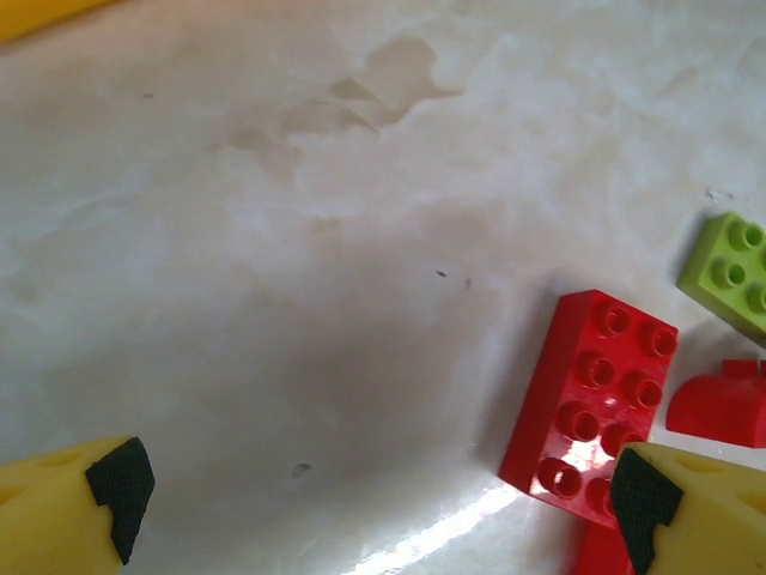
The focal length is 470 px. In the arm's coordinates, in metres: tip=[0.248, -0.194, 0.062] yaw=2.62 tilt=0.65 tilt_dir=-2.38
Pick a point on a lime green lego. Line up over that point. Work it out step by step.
Lime green lego: at (724, 272)
Spot straight below the gripper: (344, 431)
Error right in the image: about 0.125 m
Error up in the image: about 0.051 m
Image right, in the arm's axes = (cos(yaw), sin(yaw)) = (cos(2.62), sin(2.62)) = (-0.867, 0.498)
Image up, in the arm's axes = (-sin(yaw), cos(yaw)) = (-0.498, -0.867)
Move = error right * image right + error up * image up = 0.125 * (-0.867, 0.498) + 0.051 * (-0.498, -0.867) = (-0.134, 0.018) m
Goal = tip + move = (0.248, -0.194) + (-0.134, 0.018) = (0.114, -0.176) m
Length of the move = sqrt((-0.134)^2 + 0.018^2) = 0.135 m
Lined up already (within 0.02 m)? 0.135 >= 0.02, so no
